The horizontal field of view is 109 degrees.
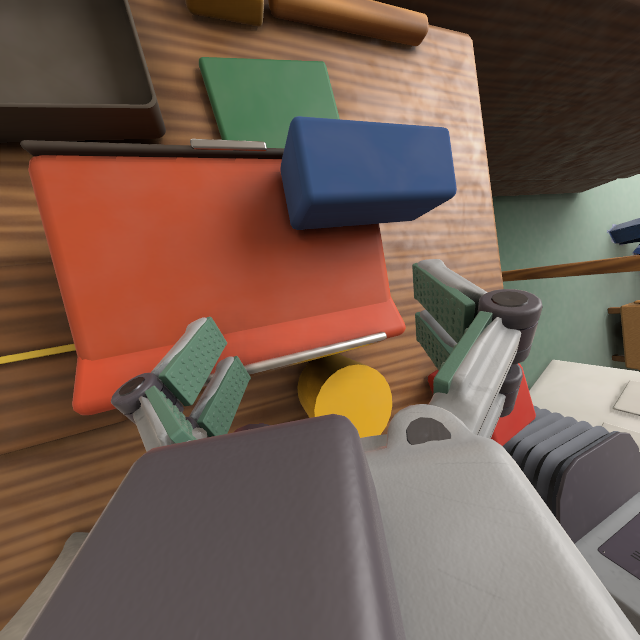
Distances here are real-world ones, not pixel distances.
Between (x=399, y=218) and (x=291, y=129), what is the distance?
0.117 m

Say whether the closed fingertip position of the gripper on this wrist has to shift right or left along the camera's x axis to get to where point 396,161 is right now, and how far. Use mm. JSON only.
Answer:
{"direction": "right", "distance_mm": 56}

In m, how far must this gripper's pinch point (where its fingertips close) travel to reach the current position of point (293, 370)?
0.162

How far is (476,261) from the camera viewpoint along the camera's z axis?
0.375 meters

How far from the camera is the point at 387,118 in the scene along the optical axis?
321 millimetres

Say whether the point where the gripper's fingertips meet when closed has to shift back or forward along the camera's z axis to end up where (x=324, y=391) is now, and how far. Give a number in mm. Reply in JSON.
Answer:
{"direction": "forward", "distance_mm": 81}

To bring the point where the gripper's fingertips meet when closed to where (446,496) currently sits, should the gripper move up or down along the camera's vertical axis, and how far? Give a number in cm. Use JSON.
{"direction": "down", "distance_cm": 2.3}

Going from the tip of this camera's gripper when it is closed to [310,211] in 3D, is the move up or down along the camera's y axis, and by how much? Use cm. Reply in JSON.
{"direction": "up", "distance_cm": 8.1}

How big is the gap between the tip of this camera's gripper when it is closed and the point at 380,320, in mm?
97

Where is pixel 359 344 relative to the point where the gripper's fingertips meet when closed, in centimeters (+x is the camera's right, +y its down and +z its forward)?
(3.3, 1.5, 4.8)

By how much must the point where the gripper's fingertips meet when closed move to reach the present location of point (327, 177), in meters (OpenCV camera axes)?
(0.006, -0.097, 0.011)

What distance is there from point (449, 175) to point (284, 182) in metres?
0.130

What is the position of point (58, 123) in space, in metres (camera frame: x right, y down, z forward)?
(-0.221, -0.166, 0.192)

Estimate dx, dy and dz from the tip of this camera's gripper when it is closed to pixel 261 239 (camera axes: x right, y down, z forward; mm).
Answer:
(-47, -71, 52)

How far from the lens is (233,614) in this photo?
0.055 feet

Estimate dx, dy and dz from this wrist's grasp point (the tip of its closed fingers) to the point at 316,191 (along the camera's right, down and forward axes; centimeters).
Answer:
(-0.1, -8.7, 0.9)

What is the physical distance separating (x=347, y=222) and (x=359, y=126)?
63 millimetres

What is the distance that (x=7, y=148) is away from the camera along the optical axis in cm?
20.2

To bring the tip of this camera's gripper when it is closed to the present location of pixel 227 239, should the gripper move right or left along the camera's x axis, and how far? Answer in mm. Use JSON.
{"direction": "left", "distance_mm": 72}

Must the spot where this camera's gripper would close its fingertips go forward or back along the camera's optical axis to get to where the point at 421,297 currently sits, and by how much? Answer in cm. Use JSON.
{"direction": "back", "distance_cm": 2.0}
